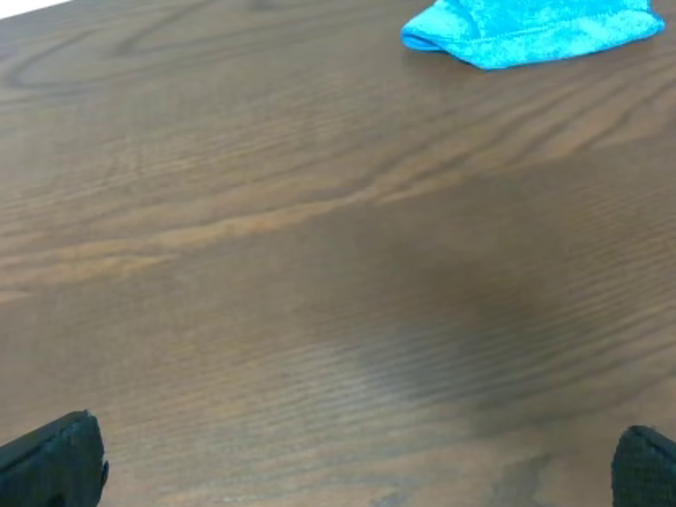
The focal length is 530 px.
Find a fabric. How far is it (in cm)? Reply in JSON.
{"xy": [502, 21], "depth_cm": 40.7}
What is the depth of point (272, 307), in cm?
33.4
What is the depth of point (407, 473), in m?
0.276
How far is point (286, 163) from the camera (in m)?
0.390
